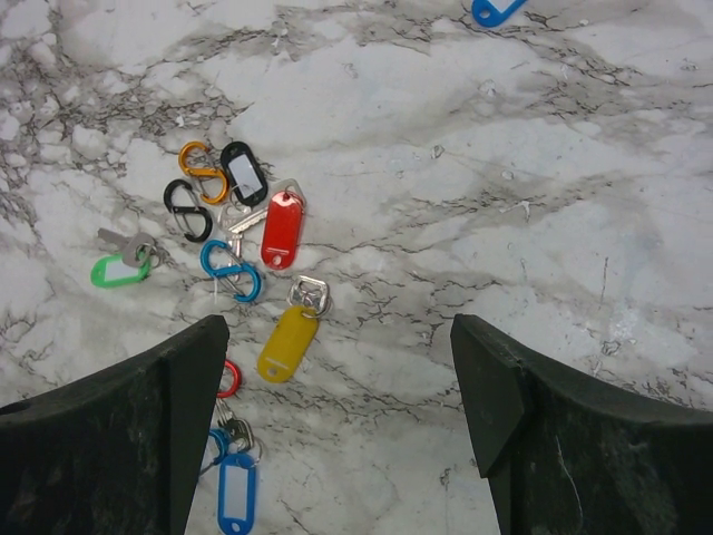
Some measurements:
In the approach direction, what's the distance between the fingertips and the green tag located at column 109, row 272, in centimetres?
Close to 11 cm.
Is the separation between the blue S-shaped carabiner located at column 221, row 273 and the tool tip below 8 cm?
Nope
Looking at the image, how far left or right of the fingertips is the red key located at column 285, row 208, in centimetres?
4 cm left, more or less.
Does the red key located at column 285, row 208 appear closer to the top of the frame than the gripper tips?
Yep.
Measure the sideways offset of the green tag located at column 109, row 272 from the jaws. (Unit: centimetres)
Looks like 17 cm left.
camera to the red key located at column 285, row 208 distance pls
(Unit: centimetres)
It's roughly 27 cm from the lens.
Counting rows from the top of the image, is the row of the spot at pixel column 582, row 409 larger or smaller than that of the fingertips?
The row number is larger for the spot at pixel column 582, row 409.
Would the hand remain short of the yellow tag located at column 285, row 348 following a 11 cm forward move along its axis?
Nope
